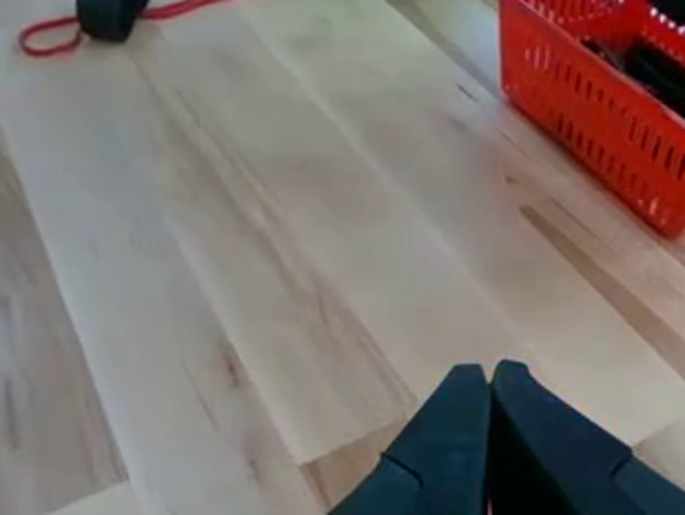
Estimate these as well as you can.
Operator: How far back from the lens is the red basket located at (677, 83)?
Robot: 0.351 metres
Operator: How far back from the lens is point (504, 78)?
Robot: 0.360 metres
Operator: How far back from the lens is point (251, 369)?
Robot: 0.241 metres
